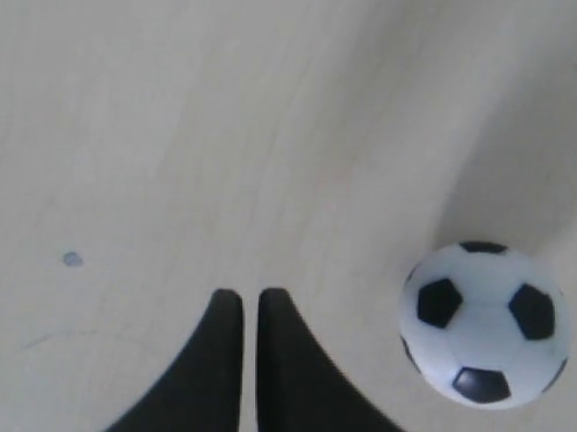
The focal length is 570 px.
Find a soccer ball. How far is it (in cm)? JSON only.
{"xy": [482, 317], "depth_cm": 11.2}
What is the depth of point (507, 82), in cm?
13.4
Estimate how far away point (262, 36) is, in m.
0.13
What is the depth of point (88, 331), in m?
0.15
